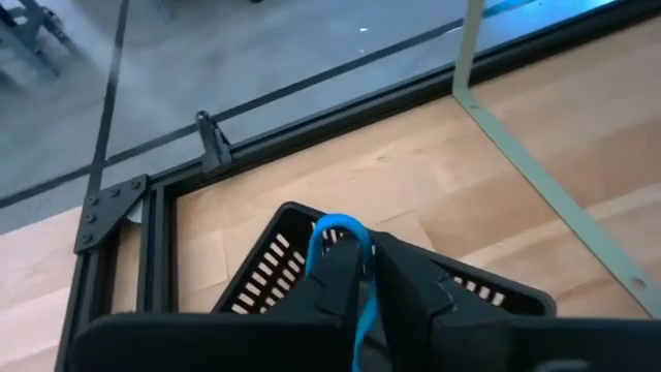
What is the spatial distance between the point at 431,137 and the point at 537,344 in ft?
0.874

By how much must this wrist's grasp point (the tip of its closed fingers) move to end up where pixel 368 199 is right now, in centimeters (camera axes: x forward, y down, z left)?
(15.6, -1.1, -1.7)

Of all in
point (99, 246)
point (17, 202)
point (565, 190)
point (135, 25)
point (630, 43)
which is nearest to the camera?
point (565, 190)

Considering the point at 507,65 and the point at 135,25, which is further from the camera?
the point at 135,25

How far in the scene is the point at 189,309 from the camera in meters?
0.244

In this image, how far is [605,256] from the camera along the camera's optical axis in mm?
205

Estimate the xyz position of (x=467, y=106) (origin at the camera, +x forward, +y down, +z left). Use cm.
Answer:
(29.6, -7.3, -11.9)

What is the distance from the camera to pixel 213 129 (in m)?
0.308

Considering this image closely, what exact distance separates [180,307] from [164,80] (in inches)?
83.53

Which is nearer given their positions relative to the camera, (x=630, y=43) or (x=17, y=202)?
(x=630, y=43)

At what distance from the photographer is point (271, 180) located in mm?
297

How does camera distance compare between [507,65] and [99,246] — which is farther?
[507,65]

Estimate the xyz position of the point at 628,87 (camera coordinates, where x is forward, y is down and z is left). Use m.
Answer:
(0.274, -0.085, -0.245)

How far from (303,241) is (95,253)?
176 millimetres

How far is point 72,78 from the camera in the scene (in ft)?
7.464

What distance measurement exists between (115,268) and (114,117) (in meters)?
2.008

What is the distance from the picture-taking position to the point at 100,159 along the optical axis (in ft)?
5.590

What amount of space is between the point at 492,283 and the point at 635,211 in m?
0.137

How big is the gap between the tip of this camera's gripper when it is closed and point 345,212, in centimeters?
15.4

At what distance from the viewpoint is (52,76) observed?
2.349 meters

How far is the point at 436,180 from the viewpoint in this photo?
263 millimetres

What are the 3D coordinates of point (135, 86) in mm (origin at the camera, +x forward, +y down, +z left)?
(2044, -636, 1219)

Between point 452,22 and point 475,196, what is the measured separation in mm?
1844

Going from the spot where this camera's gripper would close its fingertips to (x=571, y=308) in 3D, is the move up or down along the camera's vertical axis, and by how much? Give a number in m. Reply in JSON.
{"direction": "down", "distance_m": 0.051}

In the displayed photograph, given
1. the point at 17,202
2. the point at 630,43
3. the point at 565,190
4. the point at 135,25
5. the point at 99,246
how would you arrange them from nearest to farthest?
the point at 565,190
the point at 99,246
the point at 630,43
the point at 17,202
the point at 135,25

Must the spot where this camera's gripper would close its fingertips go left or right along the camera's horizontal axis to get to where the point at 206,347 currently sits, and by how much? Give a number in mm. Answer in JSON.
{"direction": "left", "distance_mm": 24}

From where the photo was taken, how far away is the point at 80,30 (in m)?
2.711
